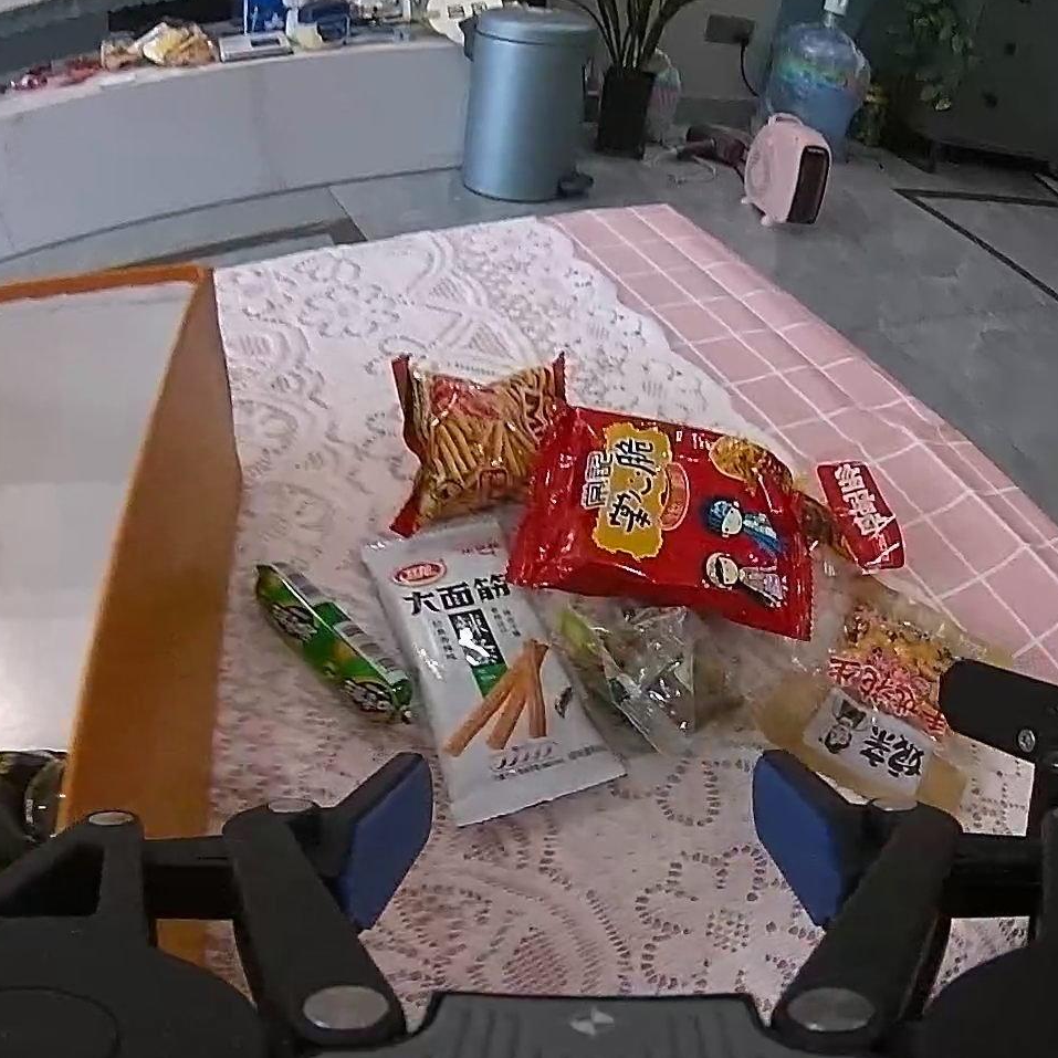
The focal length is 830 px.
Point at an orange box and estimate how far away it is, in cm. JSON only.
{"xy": [158, 609], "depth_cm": 22.5}
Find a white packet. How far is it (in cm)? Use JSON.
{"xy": [495, 676], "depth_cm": 31.5}
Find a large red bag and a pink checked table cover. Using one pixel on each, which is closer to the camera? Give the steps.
Large red bag: at (667, 526), depth ≈ 33.5 cm
Pink checked table cover: at (821, 355), depth ≈ 54.2 cm
Compare the depths: 33.5 < 54.2
Closer: large red bag
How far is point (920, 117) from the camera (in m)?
2.299
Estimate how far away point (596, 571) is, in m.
0.323
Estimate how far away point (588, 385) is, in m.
0.472
